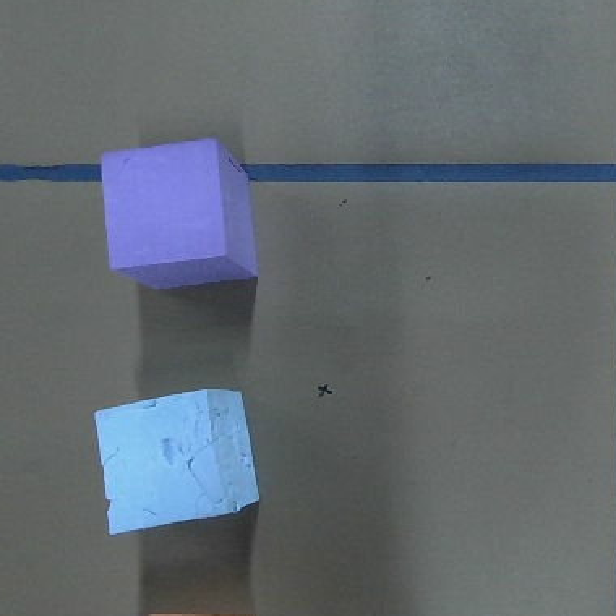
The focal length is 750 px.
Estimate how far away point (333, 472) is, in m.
0.413
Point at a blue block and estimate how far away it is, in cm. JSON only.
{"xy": [174, 451], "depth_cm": 36.3}
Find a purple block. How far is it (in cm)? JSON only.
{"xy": [179, 209], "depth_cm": 36.9}
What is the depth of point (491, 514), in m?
0.405
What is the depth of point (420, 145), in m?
0.424
